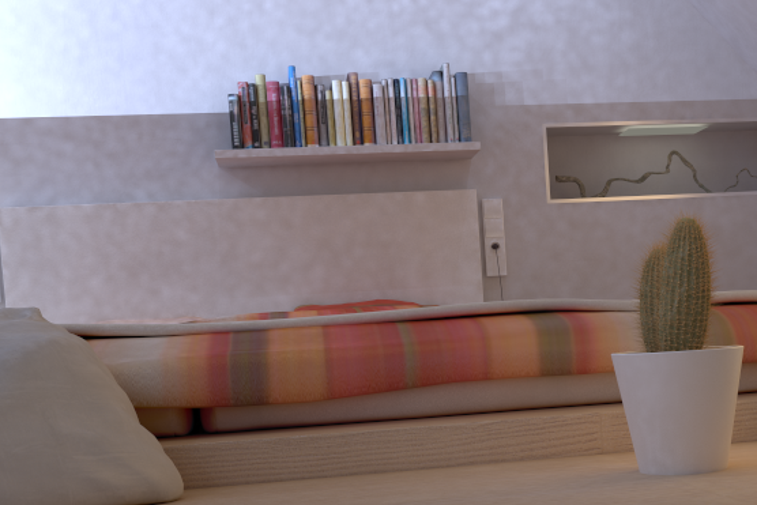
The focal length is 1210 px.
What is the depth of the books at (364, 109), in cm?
430.1
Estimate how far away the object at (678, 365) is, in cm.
131.6
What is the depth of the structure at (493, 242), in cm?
453.2
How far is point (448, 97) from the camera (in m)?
4.292
